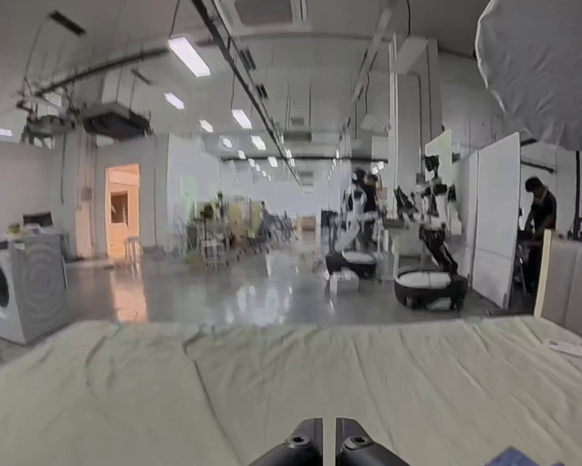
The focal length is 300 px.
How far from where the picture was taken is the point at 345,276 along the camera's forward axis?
137.67 inches

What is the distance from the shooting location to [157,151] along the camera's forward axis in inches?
266.43

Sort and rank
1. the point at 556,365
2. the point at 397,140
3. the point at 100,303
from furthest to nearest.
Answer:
the point at 397,140 → the point at 100,303 → the point at 556,365

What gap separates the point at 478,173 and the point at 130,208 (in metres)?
7.312

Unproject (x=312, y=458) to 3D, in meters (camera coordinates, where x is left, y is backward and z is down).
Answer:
(-0.005, -0.072, 0.066)

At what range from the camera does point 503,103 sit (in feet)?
3.482

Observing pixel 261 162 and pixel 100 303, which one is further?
pixel 261 162

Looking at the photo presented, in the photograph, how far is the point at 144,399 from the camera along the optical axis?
1.766 feet

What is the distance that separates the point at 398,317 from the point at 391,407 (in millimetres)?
2138

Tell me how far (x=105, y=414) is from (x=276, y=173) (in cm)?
737.5

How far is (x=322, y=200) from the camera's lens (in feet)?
24.682

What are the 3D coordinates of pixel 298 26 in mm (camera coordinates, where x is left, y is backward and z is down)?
(-11, -3456, -2758)

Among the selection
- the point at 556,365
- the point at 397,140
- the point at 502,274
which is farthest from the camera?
the point at 397,140

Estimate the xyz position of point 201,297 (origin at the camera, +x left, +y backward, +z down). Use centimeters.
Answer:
(108.0, -346.1, 73.8)

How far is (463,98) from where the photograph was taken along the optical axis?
628.3 centimetres

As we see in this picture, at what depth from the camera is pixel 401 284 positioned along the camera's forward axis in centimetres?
273.7

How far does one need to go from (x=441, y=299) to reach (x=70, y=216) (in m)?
7.580

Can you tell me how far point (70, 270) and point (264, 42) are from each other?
6.435m

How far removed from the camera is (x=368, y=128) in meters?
7.240

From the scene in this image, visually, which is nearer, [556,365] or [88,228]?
[556,365]

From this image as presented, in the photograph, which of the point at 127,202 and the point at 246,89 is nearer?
the point at 246,89

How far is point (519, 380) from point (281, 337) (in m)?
0.704

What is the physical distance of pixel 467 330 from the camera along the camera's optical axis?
89.3cm
